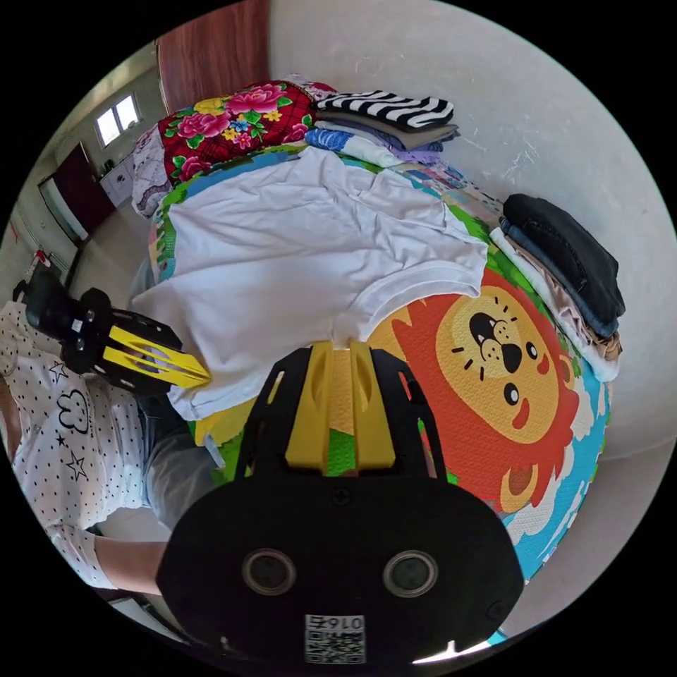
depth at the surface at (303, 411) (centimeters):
7
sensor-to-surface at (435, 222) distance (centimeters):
36
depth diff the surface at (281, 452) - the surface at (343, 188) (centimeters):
-37
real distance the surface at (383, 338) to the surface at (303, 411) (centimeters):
23
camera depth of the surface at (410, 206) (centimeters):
39
